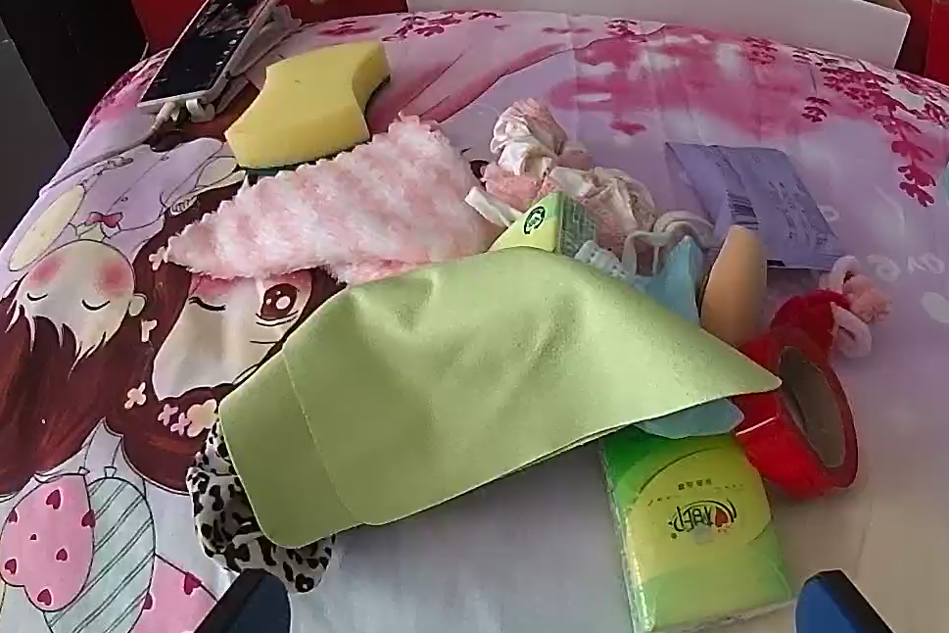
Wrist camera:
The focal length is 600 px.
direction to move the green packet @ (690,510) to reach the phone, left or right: left
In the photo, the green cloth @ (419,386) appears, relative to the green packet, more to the left.
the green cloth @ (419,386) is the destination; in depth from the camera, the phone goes closer
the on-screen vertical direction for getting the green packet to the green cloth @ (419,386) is up
